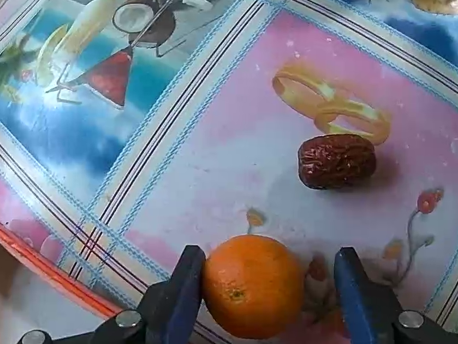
| the small orange near (253, 286) ↔ the red date near (336, 162) distance | 1.9 inches |
| the red date longest visible dimension | 1.1 inches |
| the red date distance to camera | 4.4 inches |
